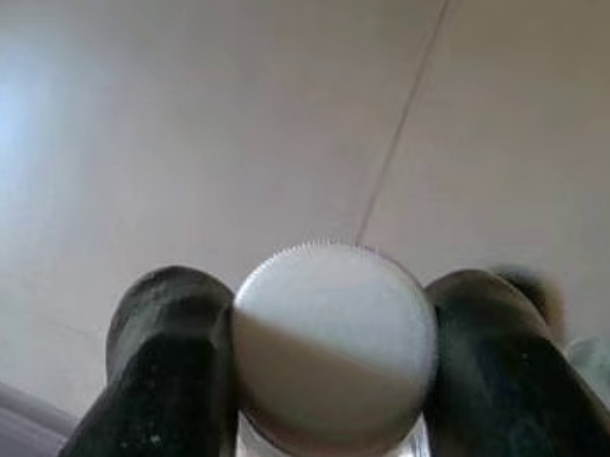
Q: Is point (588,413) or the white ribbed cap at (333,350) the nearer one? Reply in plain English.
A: From the camera's viewpoint, the closer of point (588,413) and the white ribbed cap at (333,350) is point (588,413).
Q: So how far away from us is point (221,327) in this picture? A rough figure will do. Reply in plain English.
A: The estimated depth of point (221,327) from the camera is 0.08 meters.
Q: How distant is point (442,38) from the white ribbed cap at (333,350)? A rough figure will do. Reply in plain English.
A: The distance from the white ribbed cap at (333,350) to point (442,38) is 0.63 meters.
